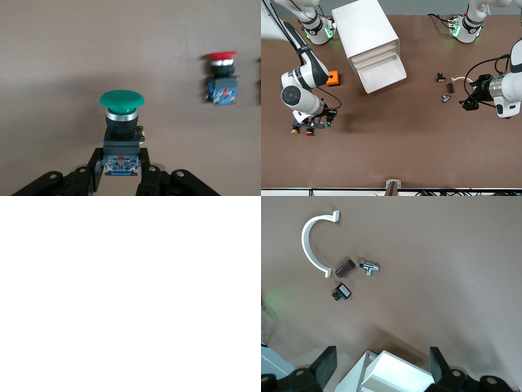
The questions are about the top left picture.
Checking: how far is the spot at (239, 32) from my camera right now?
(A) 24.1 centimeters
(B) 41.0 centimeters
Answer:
A
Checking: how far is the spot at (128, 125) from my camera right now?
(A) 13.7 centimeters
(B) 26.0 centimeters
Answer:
A
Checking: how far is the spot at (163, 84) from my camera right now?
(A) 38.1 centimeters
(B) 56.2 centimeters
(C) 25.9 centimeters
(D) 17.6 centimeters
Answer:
C
